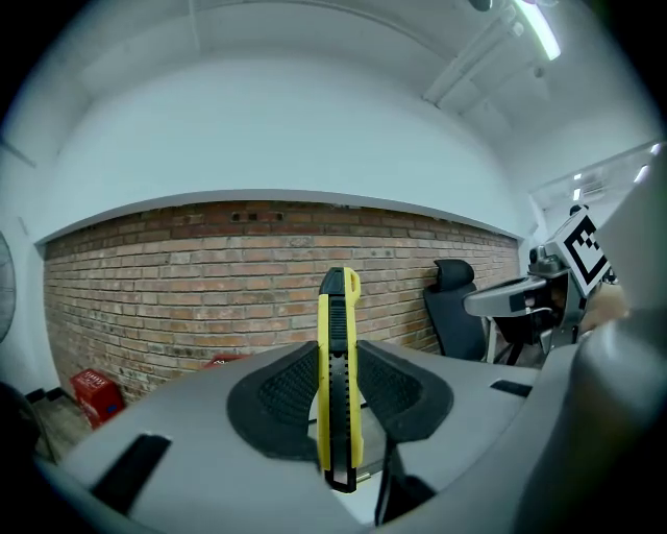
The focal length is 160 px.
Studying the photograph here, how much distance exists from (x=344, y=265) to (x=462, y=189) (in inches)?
39.70

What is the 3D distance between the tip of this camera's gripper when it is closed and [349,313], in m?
0.019

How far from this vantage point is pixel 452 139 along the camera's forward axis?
37.25 inches

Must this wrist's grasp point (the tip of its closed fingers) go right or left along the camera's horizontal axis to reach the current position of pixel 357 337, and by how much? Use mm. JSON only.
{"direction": "right", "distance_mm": 98}

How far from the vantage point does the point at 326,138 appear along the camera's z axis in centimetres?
59.0

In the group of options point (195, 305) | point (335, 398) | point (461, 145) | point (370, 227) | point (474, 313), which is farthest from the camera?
point (461, 145)

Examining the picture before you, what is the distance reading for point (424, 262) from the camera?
83.1 cm

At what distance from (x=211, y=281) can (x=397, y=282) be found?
0.846 metres

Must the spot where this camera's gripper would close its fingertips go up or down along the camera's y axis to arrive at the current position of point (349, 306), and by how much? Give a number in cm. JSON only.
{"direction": "up", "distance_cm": 2.3}

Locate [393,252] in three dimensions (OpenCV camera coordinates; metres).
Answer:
(0.300, -0.070, 0.776)

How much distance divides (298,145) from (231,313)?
2.409 feet

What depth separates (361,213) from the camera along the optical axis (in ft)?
2.452

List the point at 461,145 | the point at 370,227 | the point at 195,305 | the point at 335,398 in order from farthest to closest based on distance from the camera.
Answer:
the point at 461,145, the point at 370,227, the point at 195,305, the point at 335,398

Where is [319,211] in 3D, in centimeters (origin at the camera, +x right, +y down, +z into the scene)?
(-7.0, -25.2, 69.1)

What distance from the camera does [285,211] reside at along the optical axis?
0.647m

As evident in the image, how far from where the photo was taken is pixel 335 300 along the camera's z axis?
0.118 m

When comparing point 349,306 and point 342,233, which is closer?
point 349,306

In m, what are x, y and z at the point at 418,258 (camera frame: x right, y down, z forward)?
(0.469, -0.047, 0.821)

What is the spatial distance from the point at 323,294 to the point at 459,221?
1.187m

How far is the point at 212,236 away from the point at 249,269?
220mm

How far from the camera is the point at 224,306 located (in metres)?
0.540

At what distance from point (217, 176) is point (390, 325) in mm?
982

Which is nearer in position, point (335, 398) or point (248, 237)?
point (335, 398)

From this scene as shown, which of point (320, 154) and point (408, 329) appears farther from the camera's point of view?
point (408, 329)

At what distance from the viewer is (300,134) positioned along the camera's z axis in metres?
0.558

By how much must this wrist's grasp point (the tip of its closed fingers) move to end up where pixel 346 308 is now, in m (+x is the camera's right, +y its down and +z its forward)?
(0.001, -0.022, 0.006)

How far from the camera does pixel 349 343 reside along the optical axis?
0.344 feet
